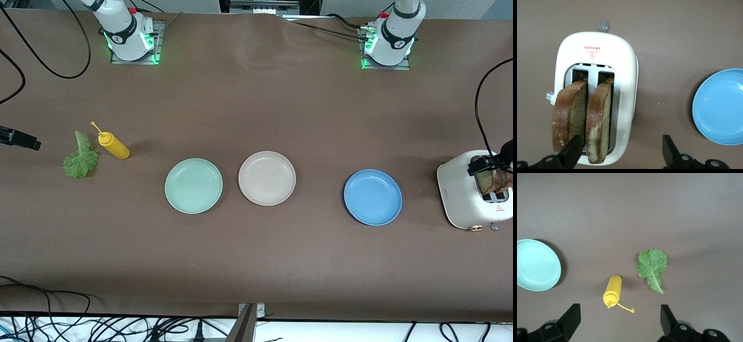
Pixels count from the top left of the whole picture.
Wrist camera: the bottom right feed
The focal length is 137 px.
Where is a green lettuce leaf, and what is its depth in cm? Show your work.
Position in the image: (652, 265)
Opposite edges: (649, 285), (654, 249)
Size in pixels = √((654 - 649)² + (285 - 249)²) = 36 px
True size ≈ 13.9 cm
Depth = focal length · true size / size in pixels = 137 · 13.9 / 36 = 52.9 cm
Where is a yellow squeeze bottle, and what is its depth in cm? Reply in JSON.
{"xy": [613, 290], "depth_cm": 40.3}
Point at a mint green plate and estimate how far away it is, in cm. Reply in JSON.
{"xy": [536, 265], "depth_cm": 50.8}
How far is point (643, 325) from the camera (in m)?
0.59
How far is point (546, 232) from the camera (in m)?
0.48
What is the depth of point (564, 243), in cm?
49.2
